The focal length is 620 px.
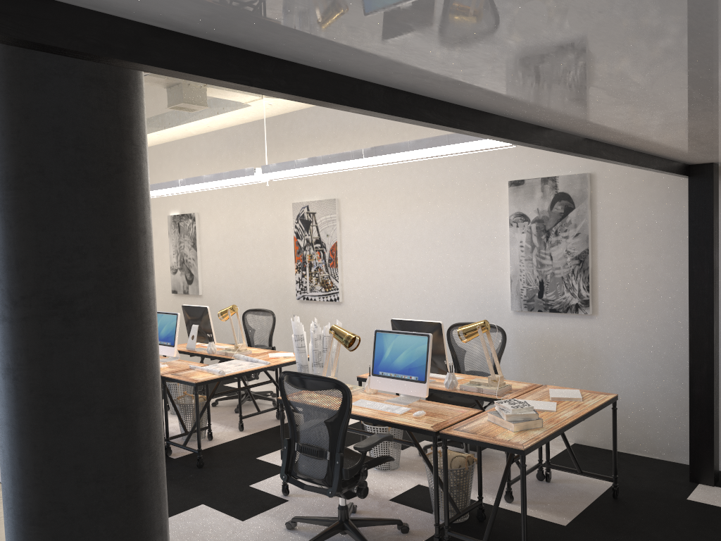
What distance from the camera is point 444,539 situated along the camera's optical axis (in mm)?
3796

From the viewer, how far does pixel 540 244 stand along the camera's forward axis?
551cm

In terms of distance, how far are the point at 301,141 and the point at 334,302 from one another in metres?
1.96

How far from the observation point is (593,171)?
5.20 m

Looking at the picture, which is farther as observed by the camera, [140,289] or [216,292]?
[216,292]

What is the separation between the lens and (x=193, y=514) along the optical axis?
14.0 ft

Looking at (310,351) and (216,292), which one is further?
(216,292)

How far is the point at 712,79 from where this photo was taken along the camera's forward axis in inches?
75.5

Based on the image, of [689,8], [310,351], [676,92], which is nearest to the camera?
[689,8]

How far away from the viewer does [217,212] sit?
867 centimetres

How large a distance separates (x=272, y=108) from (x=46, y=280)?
4.23m

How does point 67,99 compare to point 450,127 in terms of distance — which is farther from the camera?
point 450,127

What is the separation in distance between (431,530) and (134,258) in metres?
2.74

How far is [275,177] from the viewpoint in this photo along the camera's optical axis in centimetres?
544

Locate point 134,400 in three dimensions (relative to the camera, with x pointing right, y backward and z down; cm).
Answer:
(-75, -206, 40)

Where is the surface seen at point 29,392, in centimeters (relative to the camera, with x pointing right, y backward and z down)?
(-102, -193, 35)

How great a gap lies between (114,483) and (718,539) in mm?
3448

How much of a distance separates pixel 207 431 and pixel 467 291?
9.59 ft

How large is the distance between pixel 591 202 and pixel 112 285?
428 centimetres

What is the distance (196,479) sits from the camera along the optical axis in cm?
493

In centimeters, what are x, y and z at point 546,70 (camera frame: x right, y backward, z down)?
(52, -174, -59)

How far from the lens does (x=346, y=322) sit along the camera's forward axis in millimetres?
7188

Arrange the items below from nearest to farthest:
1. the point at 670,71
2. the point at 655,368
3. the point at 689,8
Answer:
the point at 689,8, the point at 670,71, the point at 655,368
